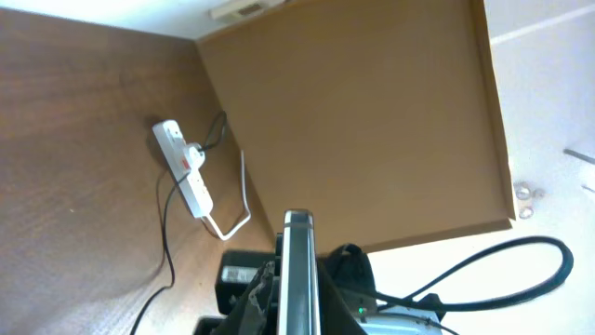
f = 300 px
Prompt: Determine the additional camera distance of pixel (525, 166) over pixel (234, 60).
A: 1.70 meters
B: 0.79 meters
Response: A

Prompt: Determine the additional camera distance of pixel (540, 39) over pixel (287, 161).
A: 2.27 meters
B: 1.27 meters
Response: B

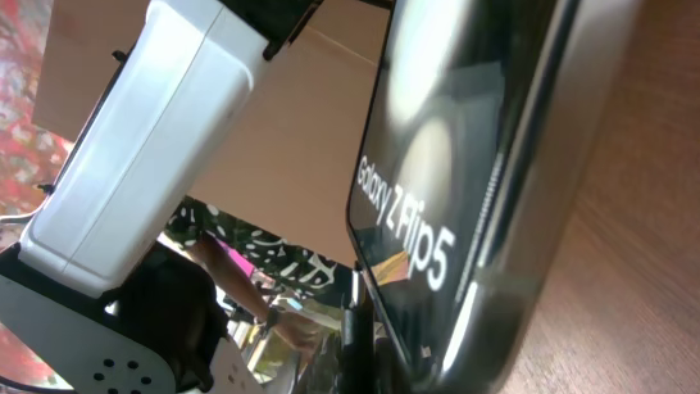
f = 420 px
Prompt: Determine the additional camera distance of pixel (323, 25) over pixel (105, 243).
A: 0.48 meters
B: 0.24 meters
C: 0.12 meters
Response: A

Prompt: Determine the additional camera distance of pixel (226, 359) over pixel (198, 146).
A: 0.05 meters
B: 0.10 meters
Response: B

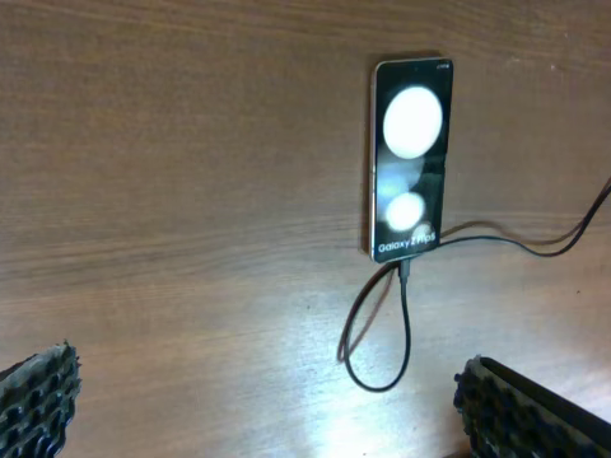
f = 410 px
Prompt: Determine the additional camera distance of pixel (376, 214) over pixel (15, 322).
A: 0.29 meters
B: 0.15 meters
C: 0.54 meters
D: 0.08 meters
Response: D

